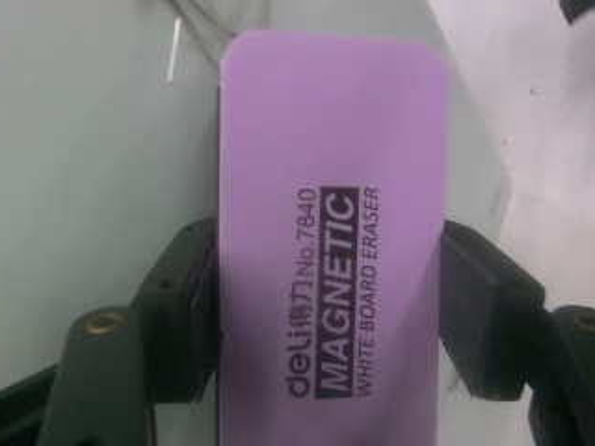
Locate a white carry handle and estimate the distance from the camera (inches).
white carry handle not found
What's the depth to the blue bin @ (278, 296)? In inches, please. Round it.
no blue bin in view
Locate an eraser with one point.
(337, 251)
